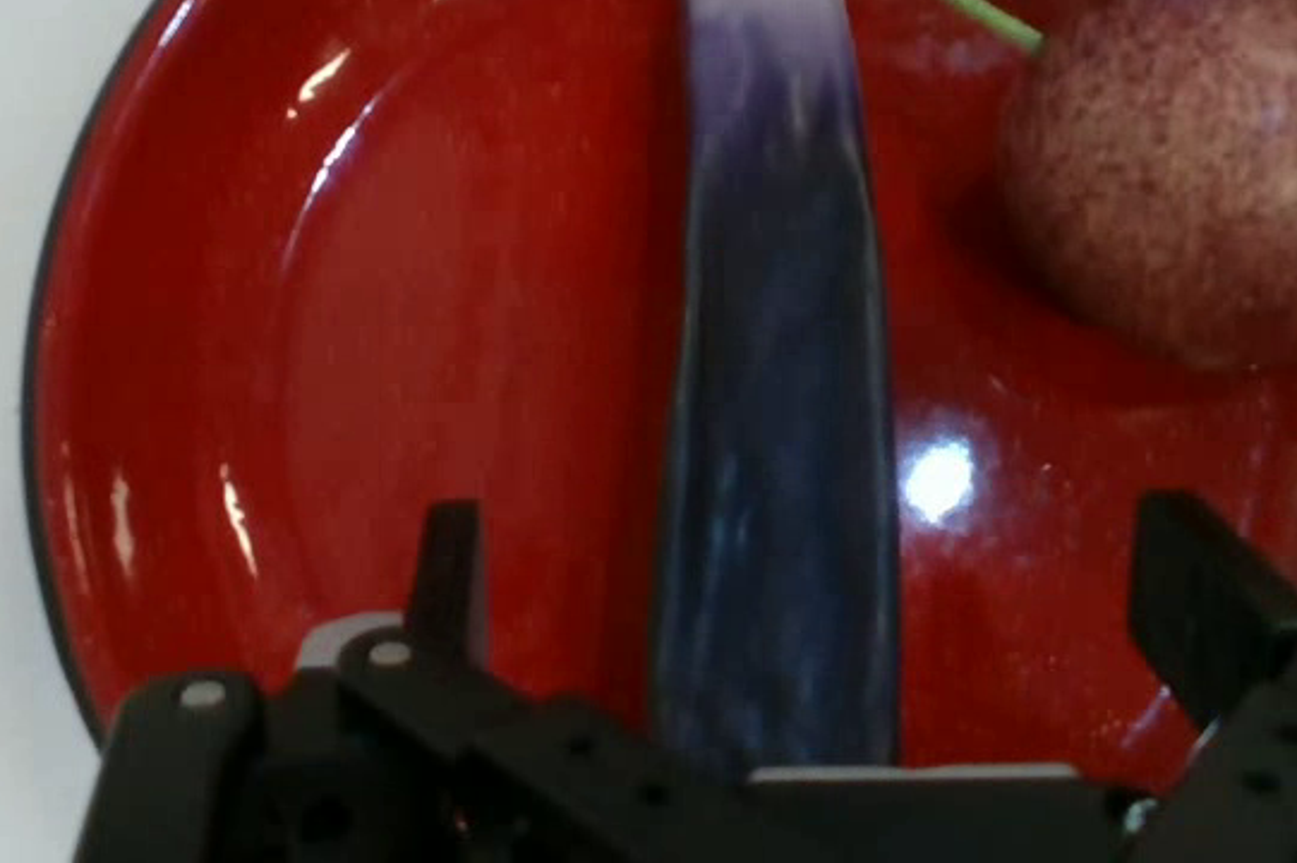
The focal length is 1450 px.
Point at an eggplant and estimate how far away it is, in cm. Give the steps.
Location: (775, 646)
Edges: (684, 316), (883, 316)
Size in the image = 883 − 684 = 199 px
Actual size ≈ 3.1 cm
Distance = focal length × actual size ÷ size in the image = 1450 × 3.1 ÷ 199 = 22.6 cm
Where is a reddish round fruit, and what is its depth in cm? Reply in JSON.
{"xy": [1151, 125], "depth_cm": 21.4}
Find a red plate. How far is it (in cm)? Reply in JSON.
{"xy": [365, 257], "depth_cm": 27.7}
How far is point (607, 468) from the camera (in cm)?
26.2
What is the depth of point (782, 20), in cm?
25.2
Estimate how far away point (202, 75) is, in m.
0.262
